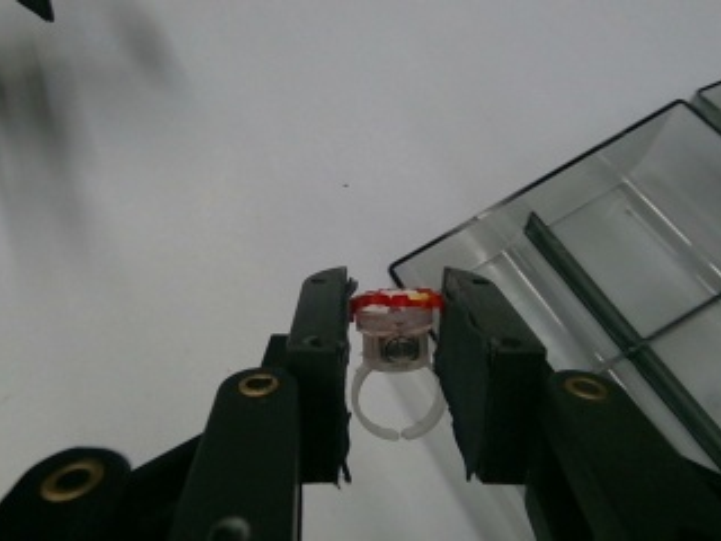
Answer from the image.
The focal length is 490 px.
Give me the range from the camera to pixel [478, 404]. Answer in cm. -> 7.4 centimetres.
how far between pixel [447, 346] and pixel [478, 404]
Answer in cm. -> 1.6 centimetres.
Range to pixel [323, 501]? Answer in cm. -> 18.3 centimetres.
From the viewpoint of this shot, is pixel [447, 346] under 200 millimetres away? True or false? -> True.
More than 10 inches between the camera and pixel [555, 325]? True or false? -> False.
